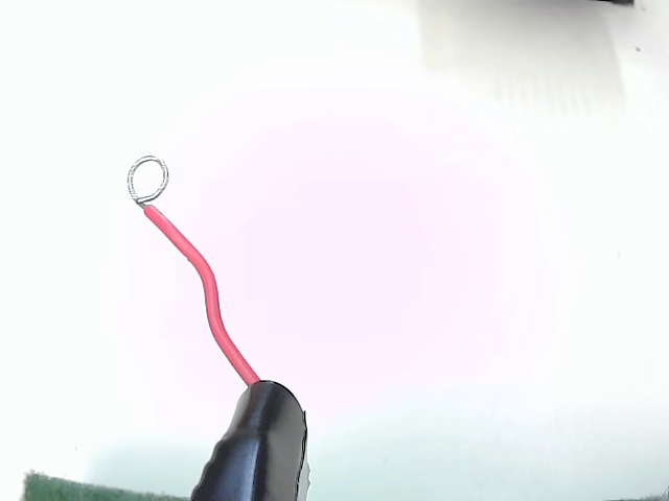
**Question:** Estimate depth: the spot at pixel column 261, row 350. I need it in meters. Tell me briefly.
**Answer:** The camera sees the spot at pixel column 261, row 350 at a depth of 0.245 meters.

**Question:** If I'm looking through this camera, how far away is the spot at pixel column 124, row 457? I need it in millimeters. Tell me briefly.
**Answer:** The spot at pixel column 124, row 457 appears at a camera distance of 229 millimeters.

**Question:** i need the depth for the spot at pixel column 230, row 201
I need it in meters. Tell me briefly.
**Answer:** The spot at pixel column 230, row 201 appears at a camera distance of 0.271 meters.

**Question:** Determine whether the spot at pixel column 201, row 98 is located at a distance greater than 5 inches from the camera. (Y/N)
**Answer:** Y

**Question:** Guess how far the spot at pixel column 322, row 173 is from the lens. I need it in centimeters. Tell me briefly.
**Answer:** The distance between the lens and the spot at pixel column 322, row 173 is 27.4 centimeters.

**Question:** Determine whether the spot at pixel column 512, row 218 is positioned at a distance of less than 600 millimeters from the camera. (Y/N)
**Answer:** Y

